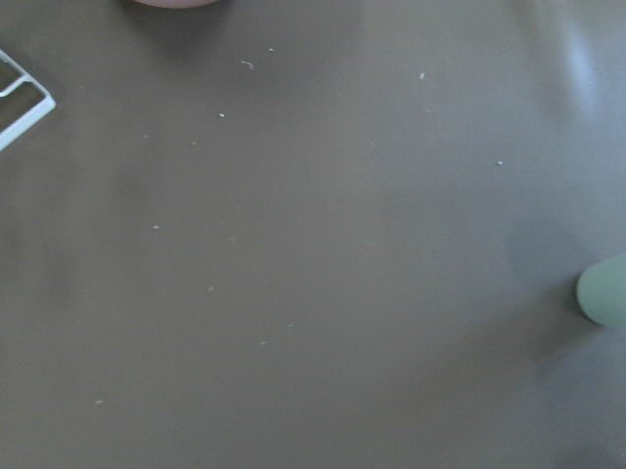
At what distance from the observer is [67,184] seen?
13.08 inches

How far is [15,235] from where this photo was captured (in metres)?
0.320

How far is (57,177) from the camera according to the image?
0.333 m
